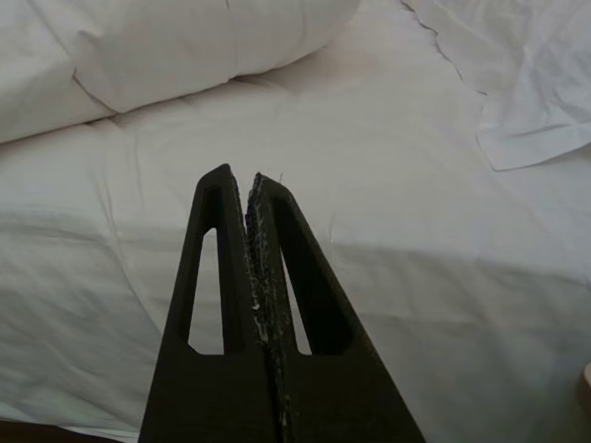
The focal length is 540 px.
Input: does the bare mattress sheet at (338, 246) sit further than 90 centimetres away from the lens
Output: no
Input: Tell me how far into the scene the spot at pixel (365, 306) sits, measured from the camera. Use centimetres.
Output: 43.5 centimetres
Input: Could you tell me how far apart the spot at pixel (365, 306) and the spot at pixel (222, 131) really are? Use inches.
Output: 8.4 inches
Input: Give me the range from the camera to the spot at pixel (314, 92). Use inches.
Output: 24.3 inches
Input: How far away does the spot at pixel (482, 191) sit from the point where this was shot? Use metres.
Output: 0.466 metres
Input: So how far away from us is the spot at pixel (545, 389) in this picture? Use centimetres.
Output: 46.8 centimetres
